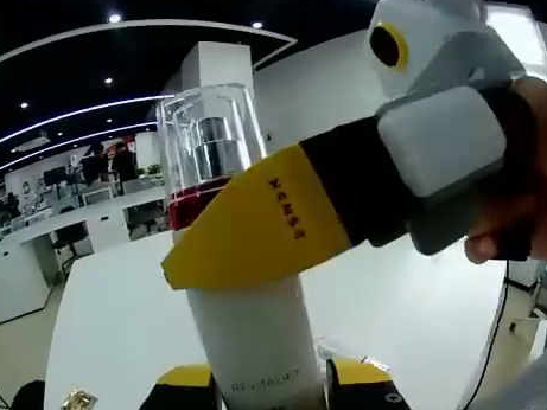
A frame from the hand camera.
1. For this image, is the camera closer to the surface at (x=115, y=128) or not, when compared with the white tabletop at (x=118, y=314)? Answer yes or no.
No
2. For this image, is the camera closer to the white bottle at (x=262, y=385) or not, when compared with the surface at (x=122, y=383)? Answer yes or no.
Yes
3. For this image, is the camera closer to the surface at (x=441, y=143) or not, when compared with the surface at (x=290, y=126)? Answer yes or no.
Yes
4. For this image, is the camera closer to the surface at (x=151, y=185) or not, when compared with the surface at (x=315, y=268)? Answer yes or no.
No
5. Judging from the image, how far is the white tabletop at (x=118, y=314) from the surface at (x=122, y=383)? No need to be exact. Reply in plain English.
It comes to 22 centimetres.
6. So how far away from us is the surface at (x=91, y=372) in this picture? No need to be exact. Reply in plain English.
Looks like 28 centimetres.
